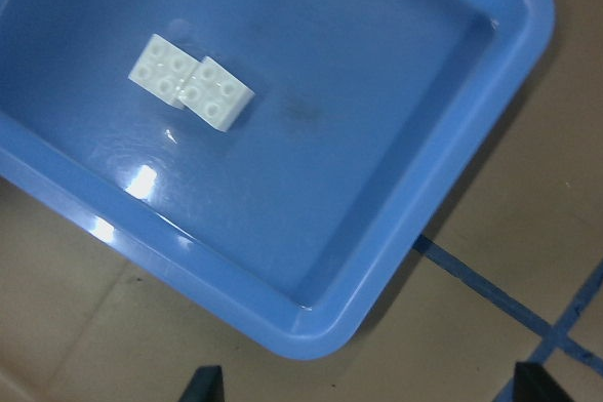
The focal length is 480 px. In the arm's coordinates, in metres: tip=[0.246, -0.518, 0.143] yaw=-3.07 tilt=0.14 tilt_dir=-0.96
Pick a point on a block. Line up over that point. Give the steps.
Block: pixel (162, 69)
Spot straight below the gripper: (365, 303)
Gap right in the picture ≈ -0.121 m
Gap up in the picture ≈ 0.142 m
Picture right, in the arm's axes = (cos(yaw), sin(yaw)) = (cos(-3.07), sin(-3.07)) = (-0.997, -0.072)
Picture up, in the arm's axes = (-sin(yaw), cos(yaw)) = (0.072, -0.997)
Move = gap right × picture right + gap up × picture up = -0.121 × (-0.997, -0.072) + 0.142 × (0.072, -0.997) = (0.131, -0.133) m
Target = tip + move = (0.246, -0.518) + (0.131, -0.133) = (0.377, -0.651) m
Distance to move = √(0.131² + (-0.133)²) = 0.187 m
Lined up before moving (within 0.02 m)? 0.187 ≥ 0.02, so no
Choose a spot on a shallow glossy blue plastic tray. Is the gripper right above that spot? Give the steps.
Shallow glossy blue plastic tray: pixel (384, 65)
Spot straight below the gripper: (365, 303)
Gap right in the picture ≈ 0.014 m
Gap up in the picture ≈ 0.144 m
Picture right, in the arm's axes = (cos(yaw), sin(yaw)) = (cos(-3.07), sin(-3.07)) = (-0.997, -0.072)
Picture up, in the arm's axes = (-sin(yaw), cos(yaw)) = (0.072, -0.997)
Move = gap right × picture right + gap up × picture up = 0.014 × (-0.997, -0.072) + 0.144 × (0.072, -0.997) = (-0.004, -0.145) m
Target = tip + move = (0.246, -0.518) + (-0.004, -0.145) = (0.242, -0.663) m
Distance to move = √((-0.004)² + (-0.145)²) = 0.145 m
Lined up (within 0.02 m)? 0.145 ≥ 0.02, so no
